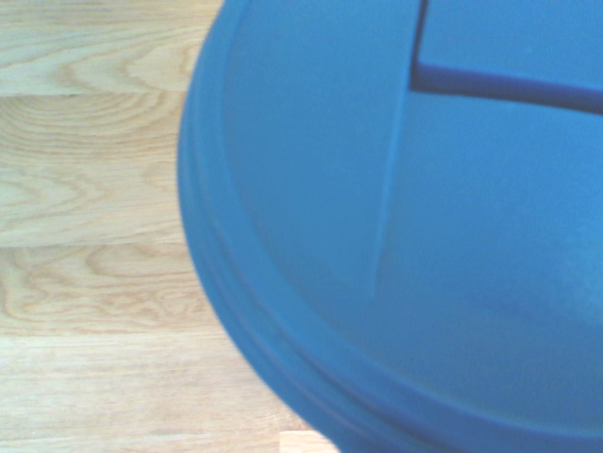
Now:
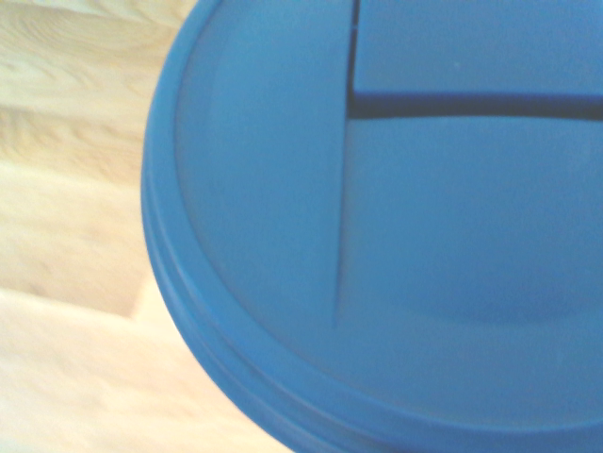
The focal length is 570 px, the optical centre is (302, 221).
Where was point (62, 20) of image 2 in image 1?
[26, 111]
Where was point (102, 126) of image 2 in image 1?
[126, 245]
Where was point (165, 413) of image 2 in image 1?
out of view
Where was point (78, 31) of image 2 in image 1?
[54, 121]
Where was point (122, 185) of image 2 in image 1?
[181, 322]
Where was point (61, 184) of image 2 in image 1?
[87, 345]
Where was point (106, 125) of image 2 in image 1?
[132, 241]
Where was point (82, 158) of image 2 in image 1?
[108, 297]
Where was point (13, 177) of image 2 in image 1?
[10, 354]
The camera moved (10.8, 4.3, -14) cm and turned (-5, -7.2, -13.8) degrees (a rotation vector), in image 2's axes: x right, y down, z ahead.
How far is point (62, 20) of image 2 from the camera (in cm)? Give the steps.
Same point in image 1: (26, 111)
Lens distortion: small
Corrected for the turn = (26, 111) rotated by (5, 7.2, 13.8) degrees = (142, 12)
Parallax in x = 142 - 62 = 80 px
Pixels from centre = 142 - 302 = -160 px
Depth = (focal length · move right - pixels from centre · move ahead) / parallax = (570 · 10.8 - (-160) · (-14)) / 80 = (6156 - 2240) / 80 = 3916 / 80 = 49.0 cm
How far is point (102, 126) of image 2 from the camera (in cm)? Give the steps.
Same point in image 1: (126, 245)
Lens distortion: small
Corrected for the turn = (126, 245) rotated by (5, 7.2, 13.8) degrees = (206, 163)
Parallax in x = 206 - 102 = 104 px
Pixels from centre = 206 - 302 = -96 px
Depth = (focal length · move right - pixels from centre · move ahead) / parallax = (570 · 10.8 - (-96) · (-14)) / 104 = (6156 - 1344) / 104 = 4812 / 104 = 46.3 cm
